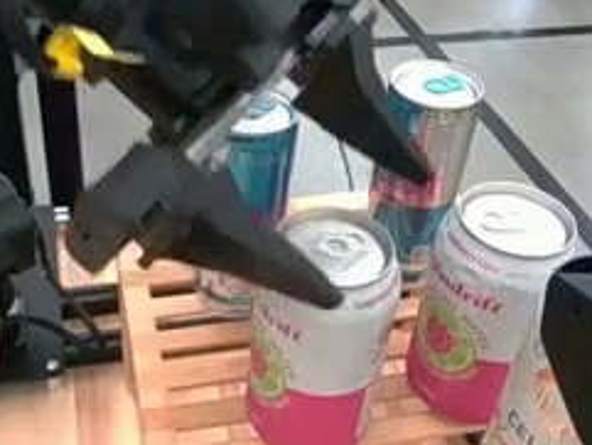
1. In this picture, how far from the camera is the pink-labelled can near [315, 333]?
a: 0.7ft b: 1.2ft
b: 1.2ft
2. Let me know the depth of the surface at [440, 30].
a: 10.1ft b: 17.8ft
a: 10.1ft
3. How far is the surface at [568, 136] from where the picture was taken?
a: 8.4ft b: 33.2ft c: 13.3ft d: 21.0ft
a: 8.4ft
4. Could you estimate how far the surface at [443, 399] is from the camera?
a: 1.4ft b: 0.8ft
a: 1.4ft
5. Tell me how far it is between the pink-labelled can near [315, 333] and the surface at [443, 399].
a: 0.4ft b: 0.8ft c: 1.2ft d: 0.6ft
a: 0.4ft
